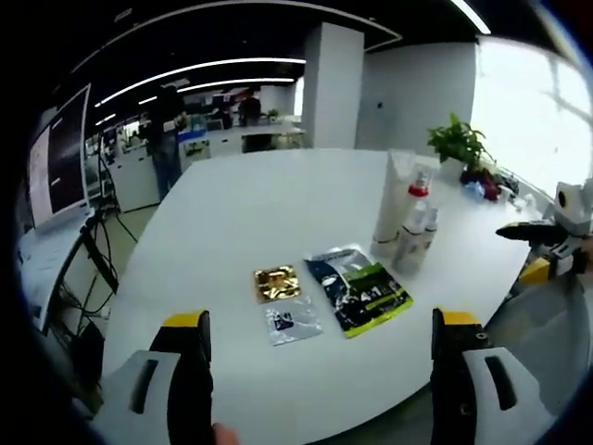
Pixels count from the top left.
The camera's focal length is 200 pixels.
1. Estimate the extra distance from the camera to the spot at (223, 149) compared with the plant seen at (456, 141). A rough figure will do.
About 120 centimetres
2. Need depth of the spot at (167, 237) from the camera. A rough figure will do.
About 34 centimetres
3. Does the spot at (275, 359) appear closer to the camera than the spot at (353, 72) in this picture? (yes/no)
Yes
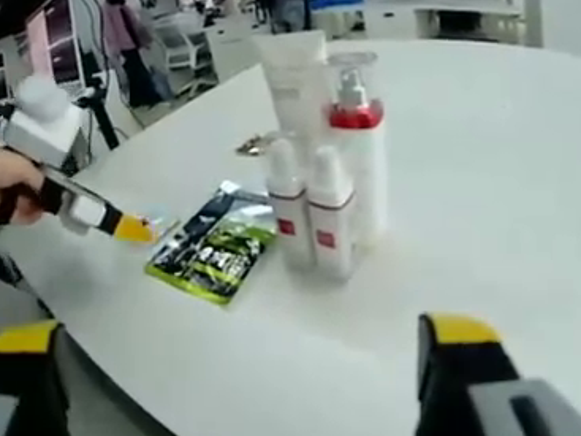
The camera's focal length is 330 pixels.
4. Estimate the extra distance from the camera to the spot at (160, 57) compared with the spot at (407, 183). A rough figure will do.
About 271 centimetres
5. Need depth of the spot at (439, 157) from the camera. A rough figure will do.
About 39 centimetres
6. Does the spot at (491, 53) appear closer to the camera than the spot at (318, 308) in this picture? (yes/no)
No
